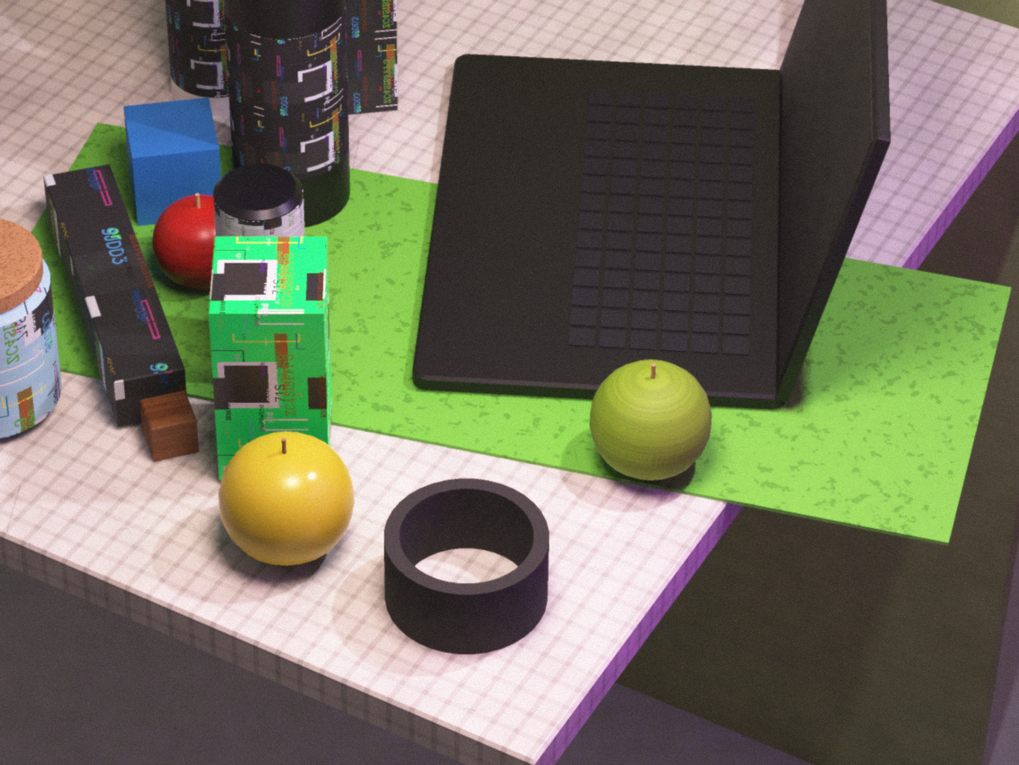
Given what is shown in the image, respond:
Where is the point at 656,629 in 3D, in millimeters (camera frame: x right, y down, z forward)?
(132, 220, 2920)

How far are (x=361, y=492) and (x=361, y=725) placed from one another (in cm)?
104.4

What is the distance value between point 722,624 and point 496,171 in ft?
2.729

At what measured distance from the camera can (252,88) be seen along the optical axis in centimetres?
204.7

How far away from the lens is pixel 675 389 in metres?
1.907

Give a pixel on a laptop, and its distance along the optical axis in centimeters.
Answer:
(650, 213), 211.1 centimeters

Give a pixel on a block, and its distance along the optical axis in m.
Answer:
(169, 426), 1.938 m

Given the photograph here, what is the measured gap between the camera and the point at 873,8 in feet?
6.377

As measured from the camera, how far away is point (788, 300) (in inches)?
79.05

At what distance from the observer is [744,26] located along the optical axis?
7.521 ft

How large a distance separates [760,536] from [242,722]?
51.6cm

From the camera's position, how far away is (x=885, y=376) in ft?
6.612

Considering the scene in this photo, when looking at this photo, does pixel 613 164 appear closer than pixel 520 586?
No

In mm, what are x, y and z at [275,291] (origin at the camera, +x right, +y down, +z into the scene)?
(-133, -52, 1865)

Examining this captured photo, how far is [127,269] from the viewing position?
2.025 meters

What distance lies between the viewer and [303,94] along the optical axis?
2.046 meters

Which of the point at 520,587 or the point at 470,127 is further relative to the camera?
the point at 470,127

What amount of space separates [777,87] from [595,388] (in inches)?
13.06
